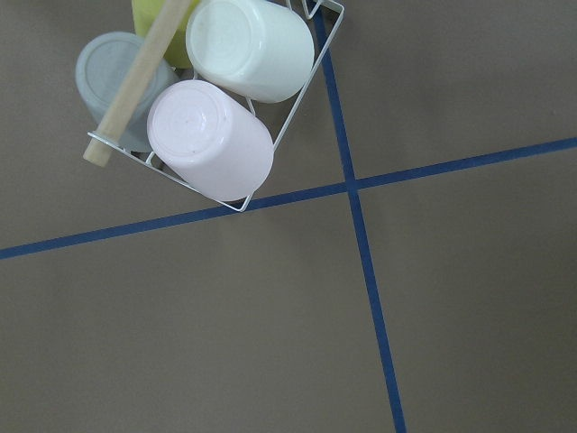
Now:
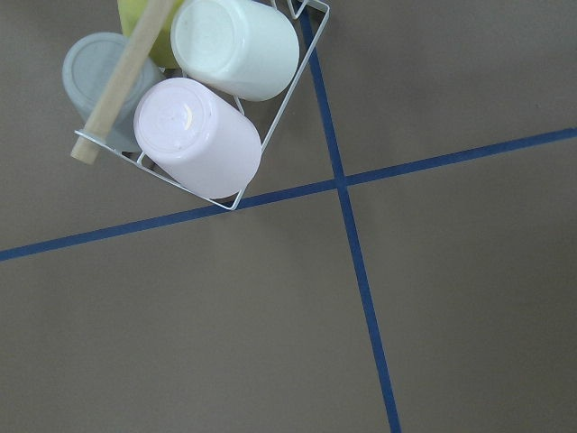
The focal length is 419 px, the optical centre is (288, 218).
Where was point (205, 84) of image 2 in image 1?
[219, 86]
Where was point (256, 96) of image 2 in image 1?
[269, 98]
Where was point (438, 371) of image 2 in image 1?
[446, 378]
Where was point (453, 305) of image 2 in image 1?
[462, 312]
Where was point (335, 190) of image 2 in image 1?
[346, 193]
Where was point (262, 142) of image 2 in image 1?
[274, 143]
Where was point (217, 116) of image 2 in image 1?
[232, 120]
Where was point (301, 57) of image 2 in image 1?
[315, 58]
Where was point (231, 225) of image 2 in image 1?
[239, 227]
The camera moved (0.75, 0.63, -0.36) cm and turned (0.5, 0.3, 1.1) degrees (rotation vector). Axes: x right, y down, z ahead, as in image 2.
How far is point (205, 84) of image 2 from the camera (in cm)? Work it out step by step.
Match in image 1: (219, 86)
Lens distortion: small
Corrected for the turn = (219, 86) rotated by (-0.5, -0.3, -1.1) degrees = (214, 91)
Parallax in x = 214 - 205 = 9 px, too small to triangulate
Depth by eye: about 28.7 cm
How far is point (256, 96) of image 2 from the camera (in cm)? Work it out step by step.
Match in image 1: (269, 98)
Lens distortion: small
Corrected for the turn = (269, 98) rotated by (-0.5, -0.3, -1.1) degrees = (265, 102)
Parallax in x = 265 - 256 = 9 px, too small to triangulate
Depth by eye: about 33.4 cm
